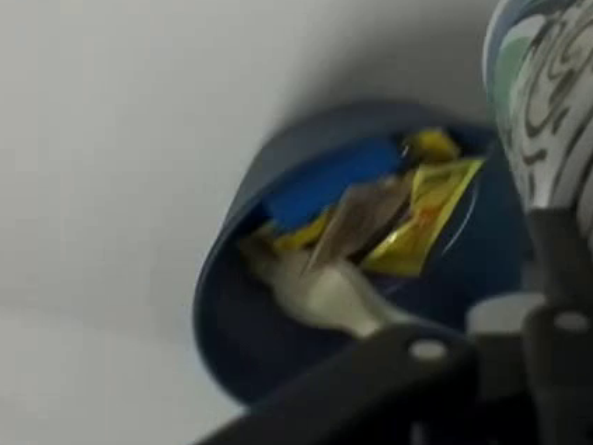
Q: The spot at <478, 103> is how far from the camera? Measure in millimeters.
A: 464 millimeters
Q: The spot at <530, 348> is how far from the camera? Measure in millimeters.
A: 121 millimeters
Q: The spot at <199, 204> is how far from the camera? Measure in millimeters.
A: 467 millimeters
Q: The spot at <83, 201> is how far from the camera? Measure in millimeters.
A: 451 millimeters
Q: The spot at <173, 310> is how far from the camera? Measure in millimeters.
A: 506 millimeters
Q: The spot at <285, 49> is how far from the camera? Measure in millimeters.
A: 424 millimeters
